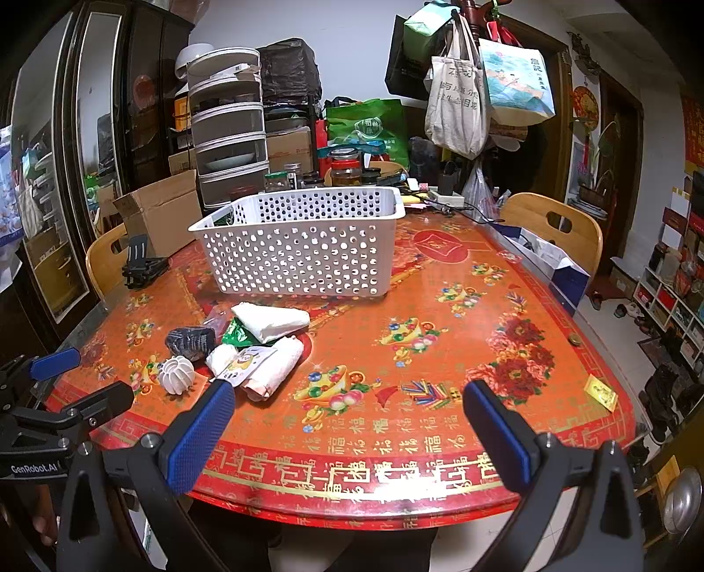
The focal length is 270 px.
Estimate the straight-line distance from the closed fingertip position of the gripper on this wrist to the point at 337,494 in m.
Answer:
0.12

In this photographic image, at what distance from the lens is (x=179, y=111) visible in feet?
2.96

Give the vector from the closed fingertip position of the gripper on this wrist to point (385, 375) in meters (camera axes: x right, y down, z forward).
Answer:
(0.036, 0.038, 0.139)

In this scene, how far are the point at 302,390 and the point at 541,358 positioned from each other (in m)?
0.28

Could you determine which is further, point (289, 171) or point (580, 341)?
point (289, 171)

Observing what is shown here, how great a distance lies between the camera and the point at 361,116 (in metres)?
1.04

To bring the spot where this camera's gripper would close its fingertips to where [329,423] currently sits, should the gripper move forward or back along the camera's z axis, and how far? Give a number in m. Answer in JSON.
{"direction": "forward", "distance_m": 0.096}

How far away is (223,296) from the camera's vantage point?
1.350 ft

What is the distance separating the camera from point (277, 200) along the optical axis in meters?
0.49

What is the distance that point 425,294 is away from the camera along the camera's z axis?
1.265 feet

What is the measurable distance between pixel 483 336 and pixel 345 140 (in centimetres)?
111.6

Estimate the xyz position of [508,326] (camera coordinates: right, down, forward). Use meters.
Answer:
(0.209, 0.032, 0.311)

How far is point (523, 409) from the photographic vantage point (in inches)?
8.28

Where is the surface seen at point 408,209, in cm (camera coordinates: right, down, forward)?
(16.9, -26.1, 72.2)

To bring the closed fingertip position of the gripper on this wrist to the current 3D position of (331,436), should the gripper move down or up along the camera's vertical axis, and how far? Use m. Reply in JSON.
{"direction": "down", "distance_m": 0.079}

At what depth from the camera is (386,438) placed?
0.686 ft

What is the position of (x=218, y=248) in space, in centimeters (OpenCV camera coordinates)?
(-18.1, -7.4, 34.1)

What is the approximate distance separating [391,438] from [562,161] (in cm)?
226.5

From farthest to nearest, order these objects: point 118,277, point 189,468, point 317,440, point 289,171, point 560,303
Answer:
1. point 289,171
2. point 118,277
3. point 560,303
4. point 317,440
5. point 189,468

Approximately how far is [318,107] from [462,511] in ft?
4.77

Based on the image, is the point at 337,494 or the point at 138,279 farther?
the point at 138,279

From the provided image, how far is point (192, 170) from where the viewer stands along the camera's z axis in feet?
1.94

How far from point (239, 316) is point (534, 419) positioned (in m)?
0.34

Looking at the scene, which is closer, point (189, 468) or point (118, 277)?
point (189, 468)

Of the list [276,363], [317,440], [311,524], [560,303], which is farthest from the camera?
[560,303]

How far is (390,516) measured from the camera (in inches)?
6.00

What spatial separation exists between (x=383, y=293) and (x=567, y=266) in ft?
1.65
